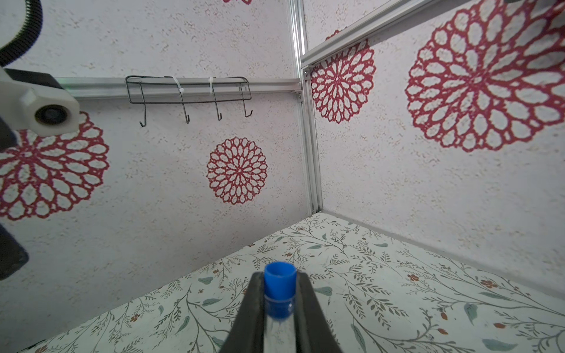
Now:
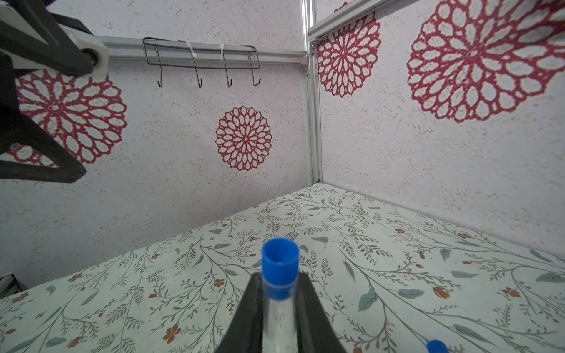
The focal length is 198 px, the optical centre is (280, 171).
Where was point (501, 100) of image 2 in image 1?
[514, 129]
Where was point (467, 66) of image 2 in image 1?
[471, 93]
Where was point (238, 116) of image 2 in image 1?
[231, 147]
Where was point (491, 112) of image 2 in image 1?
[504, 141]
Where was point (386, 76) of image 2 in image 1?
[384, 102]
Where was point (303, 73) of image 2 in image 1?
[297, 100]
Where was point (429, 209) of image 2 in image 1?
[442, 245]
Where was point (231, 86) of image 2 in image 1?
[222, 119]
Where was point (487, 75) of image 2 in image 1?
[495, 102]
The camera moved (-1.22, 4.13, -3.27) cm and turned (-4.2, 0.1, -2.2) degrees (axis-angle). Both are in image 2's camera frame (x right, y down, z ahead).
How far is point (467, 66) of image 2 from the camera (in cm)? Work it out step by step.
In image 1: (471, 93)
Lens distortion: small, but non-square pixels can throw off triangulation
Estimated depth: about 33.8 cm
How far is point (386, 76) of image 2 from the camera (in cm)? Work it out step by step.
In image 1: (384, 102)
Lens distortion: small, but non-square pixels can throw off triangulation
Estimated depth: about 45.2 cm
